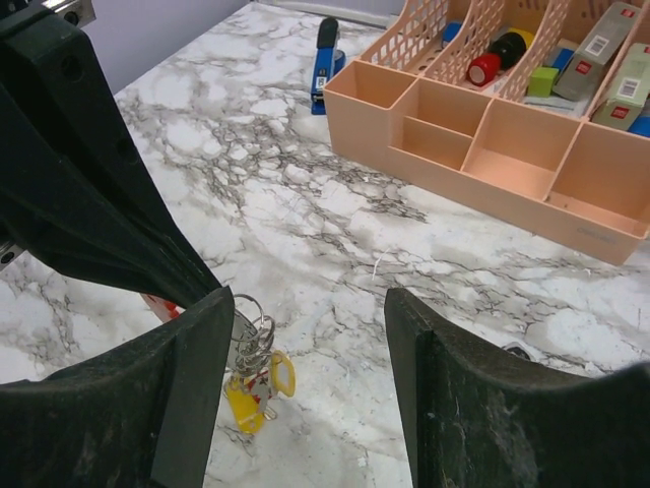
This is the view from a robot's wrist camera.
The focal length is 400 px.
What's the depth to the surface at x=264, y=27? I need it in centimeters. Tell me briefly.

Relative to the camera, the surface at x=264, y=27 sits at a depth of 70.9 centimeters.

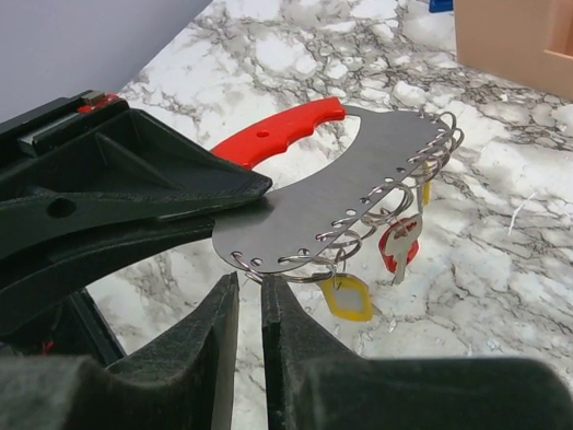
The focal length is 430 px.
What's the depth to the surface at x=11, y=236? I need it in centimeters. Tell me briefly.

Relative to the camera, the surface at x=11, y=236 sits at a depth of 14.9 centimeters.

